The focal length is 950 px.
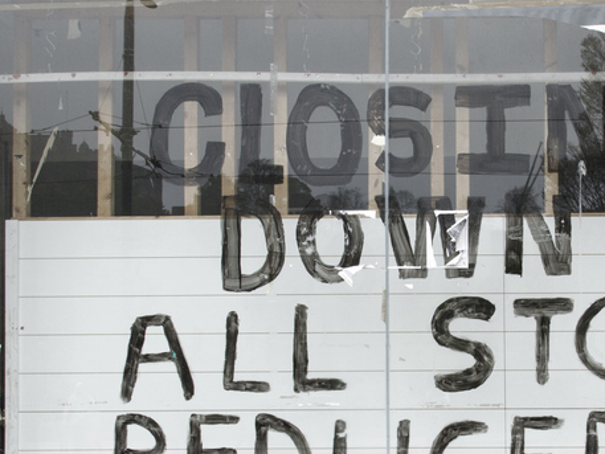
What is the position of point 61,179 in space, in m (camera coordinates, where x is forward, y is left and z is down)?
(6.48, 1.52, -0.29)

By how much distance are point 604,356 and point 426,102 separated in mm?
2011

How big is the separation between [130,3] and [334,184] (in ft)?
5.73

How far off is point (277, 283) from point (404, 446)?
52.2 inches

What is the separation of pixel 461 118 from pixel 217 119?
1574 millimetres

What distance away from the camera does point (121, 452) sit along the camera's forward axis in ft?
20.3

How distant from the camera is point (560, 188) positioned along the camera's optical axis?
610cm

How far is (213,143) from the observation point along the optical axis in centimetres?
639

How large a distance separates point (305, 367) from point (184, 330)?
2.65 ft

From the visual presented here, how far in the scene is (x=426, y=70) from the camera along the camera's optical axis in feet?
20.7

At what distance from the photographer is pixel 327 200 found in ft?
20.4

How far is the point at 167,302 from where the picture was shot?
247 inches

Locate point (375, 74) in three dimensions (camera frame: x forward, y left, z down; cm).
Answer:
(631, -49, -98)

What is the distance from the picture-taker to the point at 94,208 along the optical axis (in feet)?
21.1

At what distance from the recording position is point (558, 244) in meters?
6.04

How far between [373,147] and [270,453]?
2.07 metres

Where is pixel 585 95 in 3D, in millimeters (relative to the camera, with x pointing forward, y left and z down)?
(6196, -1866, -863)

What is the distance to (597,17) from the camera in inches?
244
